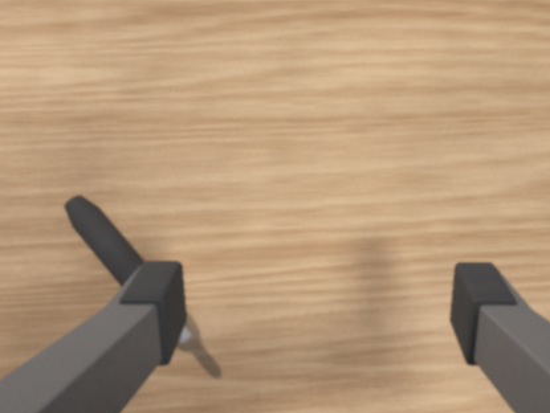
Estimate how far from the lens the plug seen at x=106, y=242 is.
It's 0.188m away.
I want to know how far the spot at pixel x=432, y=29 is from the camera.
About 0.221m.
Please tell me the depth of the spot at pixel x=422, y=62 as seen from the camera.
The camera is 0.216m from the spot at pixel x=422, y=62.
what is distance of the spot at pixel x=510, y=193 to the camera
0.199m or so.
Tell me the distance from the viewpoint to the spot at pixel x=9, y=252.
About 0.199m.
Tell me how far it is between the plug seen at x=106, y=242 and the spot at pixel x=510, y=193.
Roughly 0.135m.
